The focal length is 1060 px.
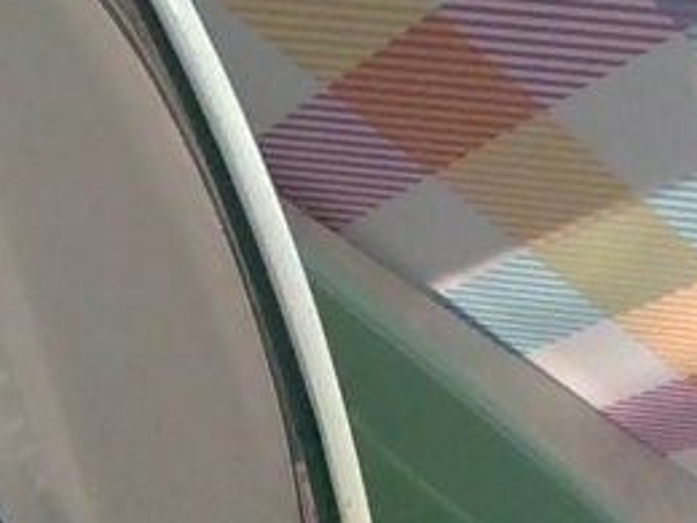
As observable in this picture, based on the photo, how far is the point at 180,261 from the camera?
0.135 metres

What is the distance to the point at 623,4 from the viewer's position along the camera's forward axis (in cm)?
51.3

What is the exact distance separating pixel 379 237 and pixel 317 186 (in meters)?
0.058

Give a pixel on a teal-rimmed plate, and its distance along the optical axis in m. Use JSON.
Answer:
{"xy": [62, 296], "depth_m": 0.164}

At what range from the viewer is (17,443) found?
186 mm

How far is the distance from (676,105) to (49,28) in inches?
18.58

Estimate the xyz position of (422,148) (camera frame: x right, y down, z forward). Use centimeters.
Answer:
(4.4, -6.6, 62.0)

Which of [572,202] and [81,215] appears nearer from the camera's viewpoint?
[81,215]

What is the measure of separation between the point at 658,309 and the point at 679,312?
1.4 centimetres

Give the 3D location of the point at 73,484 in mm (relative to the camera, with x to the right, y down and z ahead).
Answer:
(-46, 38, 179)

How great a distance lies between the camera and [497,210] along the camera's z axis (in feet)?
2.131

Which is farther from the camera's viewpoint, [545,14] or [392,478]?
[545,14]

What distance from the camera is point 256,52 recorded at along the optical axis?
585 millimetres

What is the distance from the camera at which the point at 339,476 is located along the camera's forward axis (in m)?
0.083

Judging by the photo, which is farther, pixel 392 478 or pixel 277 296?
pixel 392 478

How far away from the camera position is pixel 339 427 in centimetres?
8.4

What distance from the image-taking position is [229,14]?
56.7 centimetres

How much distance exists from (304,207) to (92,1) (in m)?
0.548
